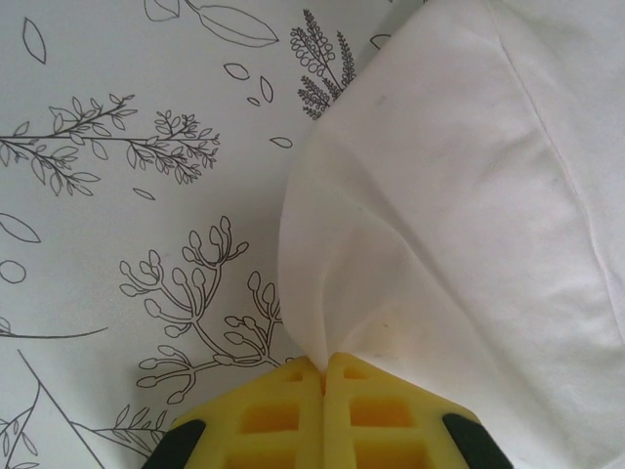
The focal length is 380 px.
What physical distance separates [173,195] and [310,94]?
46mm

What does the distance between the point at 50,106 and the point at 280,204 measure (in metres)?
0.06

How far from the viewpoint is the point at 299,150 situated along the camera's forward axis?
0.11 m

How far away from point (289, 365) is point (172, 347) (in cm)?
4.1

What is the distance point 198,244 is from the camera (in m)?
0.10

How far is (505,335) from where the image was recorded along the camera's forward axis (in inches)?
5.16

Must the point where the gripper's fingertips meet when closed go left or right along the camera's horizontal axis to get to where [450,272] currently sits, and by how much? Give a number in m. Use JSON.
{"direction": "right", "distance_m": 0.041}

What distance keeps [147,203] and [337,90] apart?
6.0cm

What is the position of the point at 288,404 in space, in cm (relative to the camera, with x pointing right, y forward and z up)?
(-0.5, 7.1, -3.2)

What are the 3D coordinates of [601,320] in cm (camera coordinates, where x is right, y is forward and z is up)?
(10.5, 13.8, -3.2)

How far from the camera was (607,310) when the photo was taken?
138mm

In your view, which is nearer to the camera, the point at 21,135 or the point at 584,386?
the point at 21,135

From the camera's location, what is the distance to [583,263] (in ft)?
0.44

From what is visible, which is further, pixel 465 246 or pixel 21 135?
pixel 465 246

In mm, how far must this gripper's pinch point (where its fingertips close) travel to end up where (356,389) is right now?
21

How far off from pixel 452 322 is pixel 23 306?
0.12 metres

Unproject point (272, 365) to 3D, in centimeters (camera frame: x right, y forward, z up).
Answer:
(-1.3, 11.3, -3.9)

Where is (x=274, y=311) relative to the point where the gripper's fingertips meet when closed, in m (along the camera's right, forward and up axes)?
(-0.014, 0.017, 0.012)

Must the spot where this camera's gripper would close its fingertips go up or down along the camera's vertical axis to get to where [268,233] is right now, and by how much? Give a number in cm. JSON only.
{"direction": "up", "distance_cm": 3.5}

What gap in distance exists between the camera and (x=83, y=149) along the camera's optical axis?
95mm

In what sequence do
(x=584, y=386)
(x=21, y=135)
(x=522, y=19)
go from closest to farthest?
(x=21, y=135) → (x=522, y=19) → (x=584, y=386)

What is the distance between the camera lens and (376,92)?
10.8cm

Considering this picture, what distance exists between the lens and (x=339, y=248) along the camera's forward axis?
4.45 inches

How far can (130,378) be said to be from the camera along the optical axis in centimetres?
10.5

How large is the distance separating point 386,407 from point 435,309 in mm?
56

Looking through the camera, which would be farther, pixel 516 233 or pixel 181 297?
pixel 516 233

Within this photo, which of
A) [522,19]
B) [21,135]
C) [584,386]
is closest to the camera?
[21,135]
